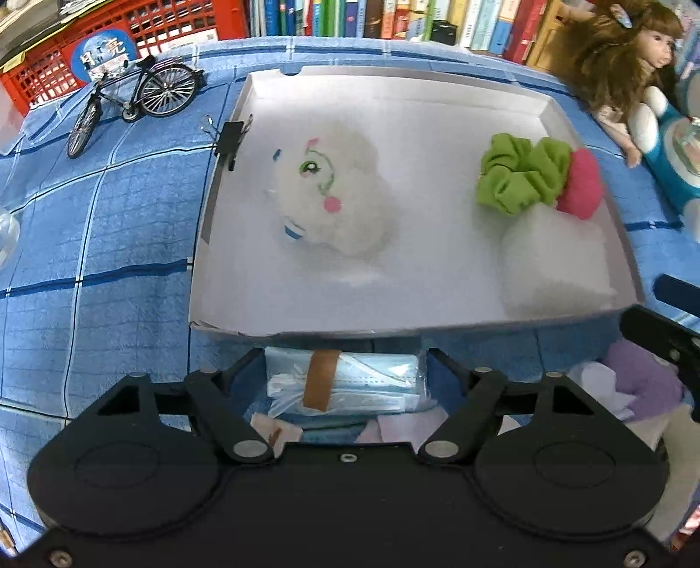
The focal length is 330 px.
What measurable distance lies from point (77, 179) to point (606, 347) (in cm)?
47.8

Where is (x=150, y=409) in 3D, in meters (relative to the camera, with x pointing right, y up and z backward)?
(-0.051, -0.035, -0.068)

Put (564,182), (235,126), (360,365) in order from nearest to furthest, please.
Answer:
(360,365), (564,182), (235,126)

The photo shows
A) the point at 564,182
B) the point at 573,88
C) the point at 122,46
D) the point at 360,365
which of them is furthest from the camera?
the point at 573,88

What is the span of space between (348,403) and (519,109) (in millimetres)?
308

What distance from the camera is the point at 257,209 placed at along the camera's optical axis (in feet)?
0.663

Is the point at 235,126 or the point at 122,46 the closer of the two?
the point at 235,126

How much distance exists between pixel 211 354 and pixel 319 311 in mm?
68

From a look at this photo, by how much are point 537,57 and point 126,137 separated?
51.4cm

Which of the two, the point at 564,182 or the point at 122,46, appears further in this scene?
the point at 122,46

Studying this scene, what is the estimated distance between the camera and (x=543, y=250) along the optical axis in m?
0.165

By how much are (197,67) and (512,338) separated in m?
0.387

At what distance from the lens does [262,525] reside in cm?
3.9

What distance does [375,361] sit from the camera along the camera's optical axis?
5.42 inches

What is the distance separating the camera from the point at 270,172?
0.215 meters

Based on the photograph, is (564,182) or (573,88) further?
(573,88)

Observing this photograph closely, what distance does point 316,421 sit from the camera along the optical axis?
0.533 feet

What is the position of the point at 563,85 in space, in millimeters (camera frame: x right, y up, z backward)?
(301, 265, -324)

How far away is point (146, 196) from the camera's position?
214mm

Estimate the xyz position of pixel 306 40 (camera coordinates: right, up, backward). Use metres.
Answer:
(-0.045, 0.256, -0.288)

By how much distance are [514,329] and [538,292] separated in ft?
0.084

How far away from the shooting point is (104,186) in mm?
218

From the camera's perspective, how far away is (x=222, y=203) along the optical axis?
19.4 cm
